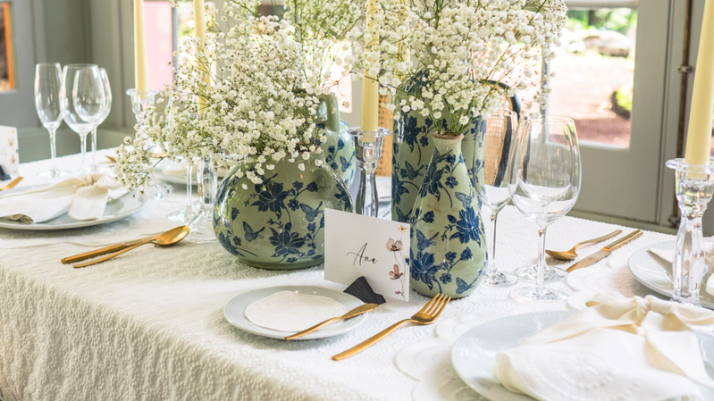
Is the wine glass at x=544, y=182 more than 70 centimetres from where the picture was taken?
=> Yes
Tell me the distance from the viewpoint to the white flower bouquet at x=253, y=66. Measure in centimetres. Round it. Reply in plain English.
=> Along the camera's viewing axis, the white flower bouquet at x=253, y=66 is 158 centimetres out.
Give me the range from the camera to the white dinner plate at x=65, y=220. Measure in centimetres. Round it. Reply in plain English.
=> The white dinner plate at x=65, y=220 is at a depth of 190 centimetres.
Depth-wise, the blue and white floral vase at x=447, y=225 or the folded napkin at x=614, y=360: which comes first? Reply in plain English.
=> Of the blue and white floral vase at x=447, y=225 and the folded napkin at x=614, y=360, the one in front from the camera's view is the folded napkin.
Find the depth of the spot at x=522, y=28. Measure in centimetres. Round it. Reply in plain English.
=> The distance between the lens and the spot at x=522, y=28 is 141 centimetres.
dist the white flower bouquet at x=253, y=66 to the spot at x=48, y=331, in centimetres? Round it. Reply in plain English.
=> A string stretched from the white flower bouquet at x=253, y=66 to the spot at x=48, y=331 would measure 45 centimetres.
